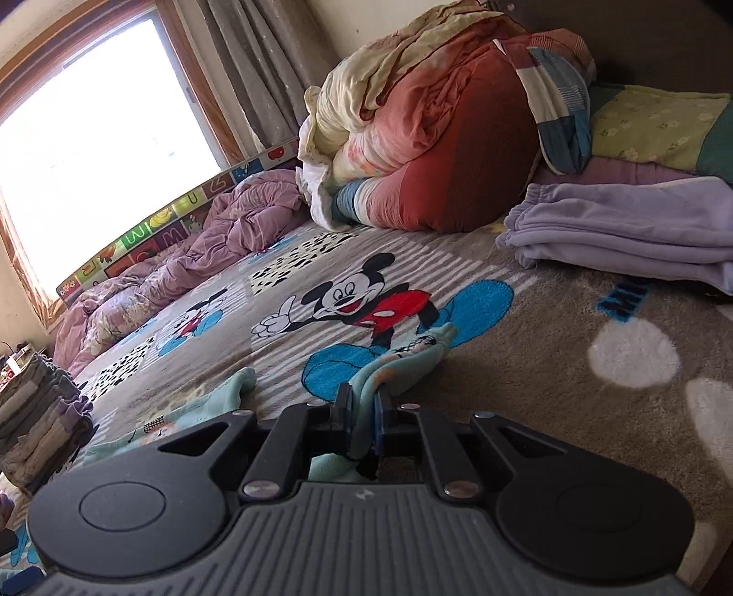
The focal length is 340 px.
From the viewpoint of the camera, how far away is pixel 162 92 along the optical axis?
1.39 meters

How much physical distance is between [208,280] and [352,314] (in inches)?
40.55

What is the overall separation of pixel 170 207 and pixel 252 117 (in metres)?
0.62

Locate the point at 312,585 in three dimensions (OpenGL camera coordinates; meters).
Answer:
(-0.007, -0.038, -0.036)

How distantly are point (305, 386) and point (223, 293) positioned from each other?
0.67 m

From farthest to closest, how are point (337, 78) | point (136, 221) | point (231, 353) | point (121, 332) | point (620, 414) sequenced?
point (136, 221)
point (121, 332)
point (337, 78)
point (231, 353)
point (620, 414)

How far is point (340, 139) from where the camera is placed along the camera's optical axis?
776mm

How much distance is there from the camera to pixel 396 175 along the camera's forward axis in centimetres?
56.3

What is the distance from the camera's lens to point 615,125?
0.35 m

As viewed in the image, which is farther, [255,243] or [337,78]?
[255,243]

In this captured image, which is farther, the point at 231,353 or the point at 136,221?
the point at 136,221

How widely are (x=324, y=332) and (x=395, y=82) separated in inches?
17.77

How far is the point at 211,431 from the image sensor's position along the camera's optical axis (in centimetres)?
7.8

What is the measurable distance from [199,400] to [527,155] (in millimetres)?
579

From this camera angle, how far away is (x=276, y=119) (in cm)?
153.3

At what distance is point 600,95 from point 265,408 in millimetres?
726

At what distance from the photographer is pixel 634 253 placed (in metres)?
0.20

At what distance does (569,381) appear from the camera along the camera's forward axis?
0.18 metres

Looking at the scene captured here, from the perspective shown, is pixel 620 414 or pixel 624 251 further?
pixel 624 251

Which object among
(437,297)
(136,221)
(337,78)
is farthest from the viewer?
(136,221)

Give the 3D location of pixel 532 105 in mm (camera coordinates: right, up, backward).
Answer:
(258, 311, -404)

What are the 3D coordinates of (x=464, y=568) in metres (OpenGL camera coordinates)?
(0.015, -0.038, -0.038)

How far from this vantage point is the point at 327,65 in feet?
5.11
